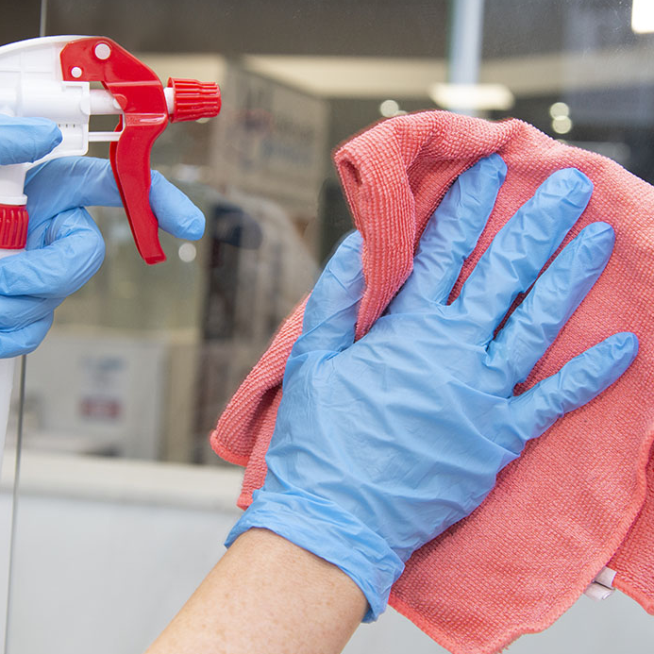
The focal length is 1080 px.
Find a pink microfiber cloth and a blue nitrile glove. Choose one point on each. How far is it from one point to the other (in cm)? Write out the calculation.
Pink microfiber cloth: pixel (602, 445), depth ~ 46.4 cm
Blue nitrile glove: pixel (429, 380), depth ~ 45.1 cm
Gap in the image plane ~ 8.1 cm
Depth gap = 46.4 - 45.1 = 1.3 cm
Distance = sqrt(gap in the image plane**2 + depth gap**2) = sqrt(8.1**2 + 1.3**2) = 8.2 cm
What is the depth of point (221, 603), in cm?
39.9
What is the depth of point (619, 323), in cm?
46.2
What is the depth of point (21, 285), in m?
0.446
